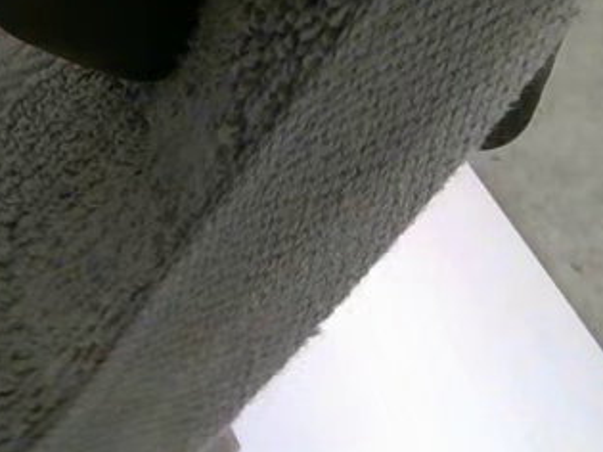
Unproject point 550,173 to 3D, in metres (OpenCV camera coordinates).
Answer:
(0.169, -0.037, 0.528)

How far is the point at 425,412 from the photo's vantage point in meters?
0.324

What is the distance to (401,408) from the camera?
310 mm

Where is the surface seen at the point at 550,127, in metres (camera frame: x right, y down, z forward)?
(0.167, -0.067, 0.520)

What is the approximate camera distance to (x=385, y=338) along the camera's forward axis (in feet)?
1.081

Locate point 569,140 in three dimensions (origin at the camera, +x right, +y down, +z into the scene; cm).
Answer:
(17.9, -5.8, 51.7)

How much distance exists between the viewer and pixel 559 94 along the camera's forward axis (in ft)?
1.678

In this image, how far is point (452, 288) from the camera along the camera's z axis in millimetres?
411

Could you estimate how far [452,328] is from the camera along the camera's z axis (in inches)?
15.15

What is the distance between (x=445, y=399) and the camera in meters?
0.342

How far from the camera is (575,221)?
531mm

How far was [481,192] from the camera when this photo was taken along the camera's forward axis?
53.7 centimetres
